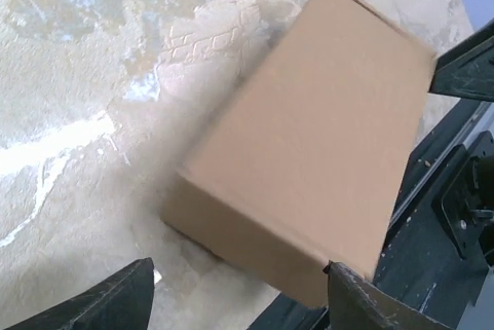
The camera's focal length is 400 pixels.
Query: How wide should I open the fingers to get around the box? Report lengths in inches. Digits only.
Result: 3.6
